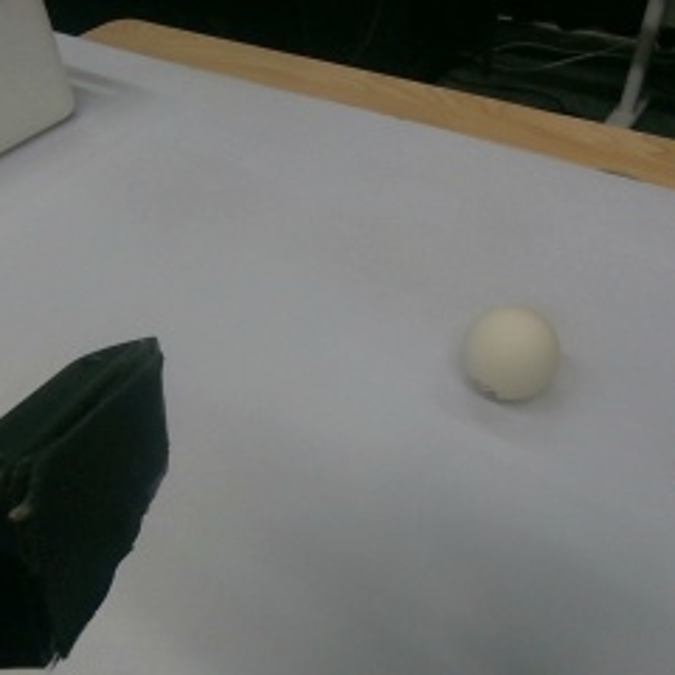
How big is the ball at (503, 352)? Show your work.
Physical span ≈ 4.1 cm
Endpoints: (459, 352), (561, 352)
Apparent span = 561 - 459 = 102 px
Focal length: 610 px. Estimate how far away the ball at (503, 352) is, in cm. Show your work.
Depth = focal length · physical span / apparent span = 610 · 4.1 / 102 = 24.5 cm
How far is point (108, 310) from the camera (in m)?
0.316
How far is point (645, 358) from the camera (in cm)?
28.1
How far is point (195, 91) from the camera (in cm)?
48.2
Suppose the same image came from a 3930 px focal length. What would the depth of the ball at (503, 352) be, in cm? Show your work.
Depth = focal length · physical span / apparent span = 3930 · 4.1 / 102 = 158.0 cm
